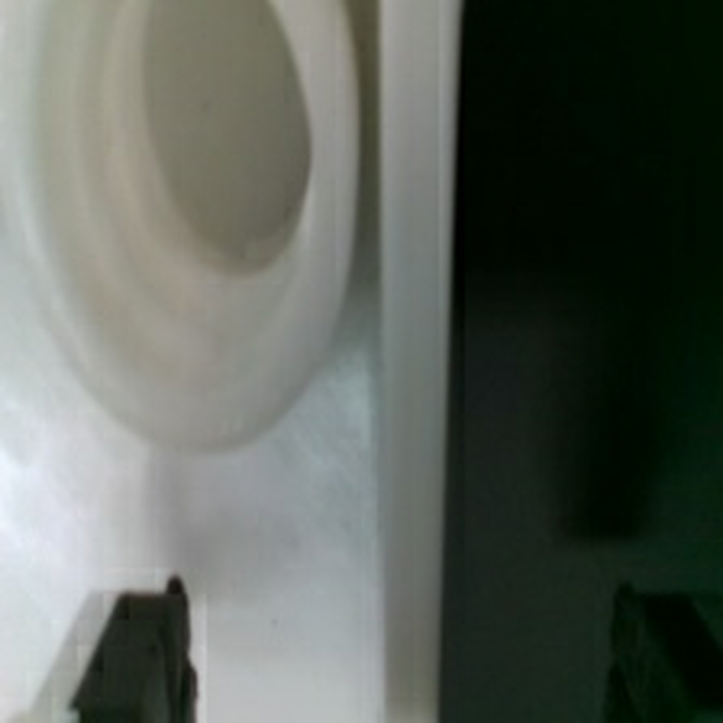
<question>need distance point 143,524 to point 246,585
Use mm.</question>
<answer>23</answer>
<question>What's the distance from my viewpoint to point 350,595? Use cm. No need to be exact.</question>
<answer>11</answer>
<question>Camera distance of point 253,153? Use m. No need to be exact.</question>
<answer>0.10</answer>
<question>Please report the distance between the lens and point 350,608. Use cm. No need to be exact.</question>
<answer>11</answer>
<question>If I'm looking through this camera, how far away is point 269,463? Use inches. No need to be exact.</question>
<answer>4</answer>
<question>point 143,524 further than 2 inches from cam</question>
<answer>yes</answer>
